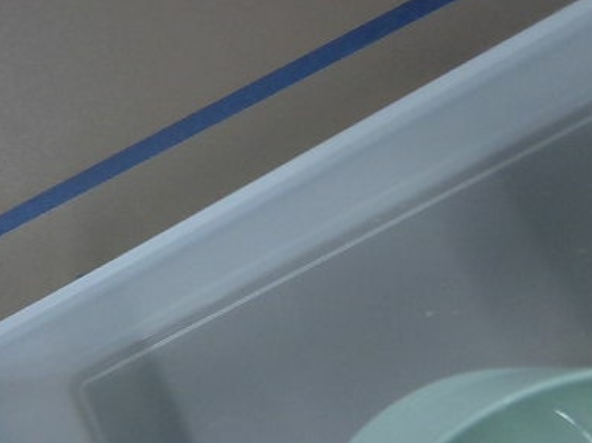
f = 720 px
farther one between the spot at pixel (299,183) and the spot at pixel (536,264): spot at pixel (536,264)
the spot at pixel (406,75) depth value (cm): 32.8
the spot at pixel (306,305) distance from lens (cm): 32.2
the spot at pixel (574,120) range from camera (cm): 31.2
